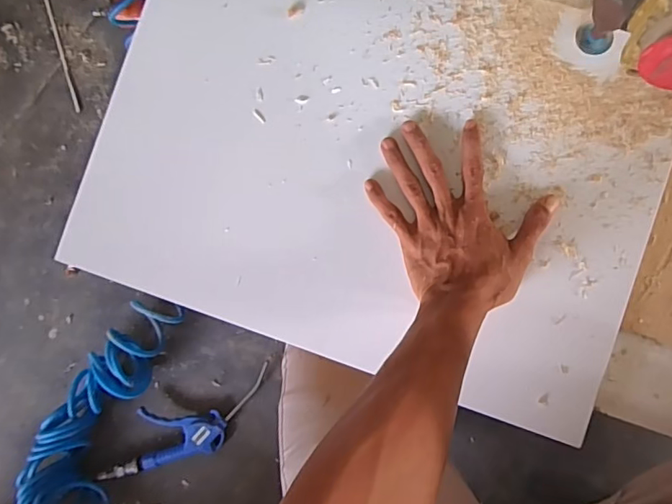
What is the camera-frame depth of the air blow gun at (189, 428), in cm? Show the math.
Opposite edges: (96, 480), (269, 359)
Physical size across the line of sight: about 31.3 cm
Apparent size = sqrt((269 - 96)^2 + (480 - 359)^2) = 211 px
Focal length: about 510 px
Depth = focal length * physical size / apparent size = 510 * 31.3 / 211 = 75.7 cm
